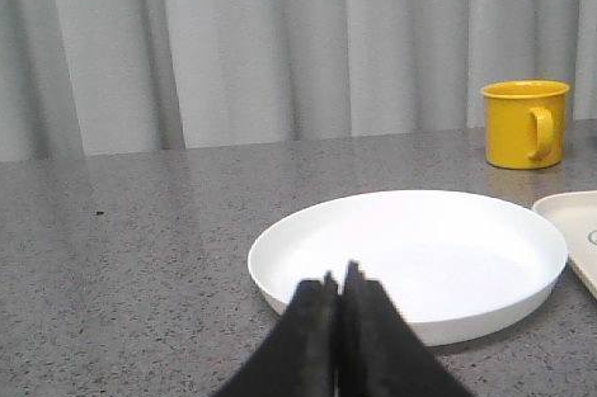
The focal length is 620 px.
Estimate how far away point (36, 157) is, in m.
0.726
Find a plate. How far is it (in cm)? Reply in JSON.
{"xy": [464, 261], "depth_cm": 38.3}
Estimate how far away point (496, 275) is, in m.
0.363
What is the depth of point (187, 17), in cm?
67.9
